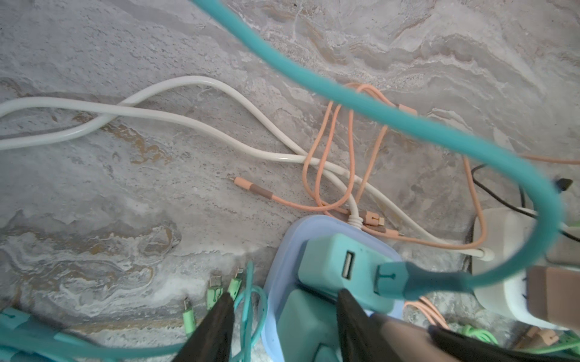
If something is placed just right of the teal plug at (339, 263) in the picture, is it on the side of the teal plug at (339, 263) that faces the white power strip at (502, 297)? yes
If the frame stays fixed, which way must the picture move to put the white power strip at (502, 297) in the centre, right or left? left
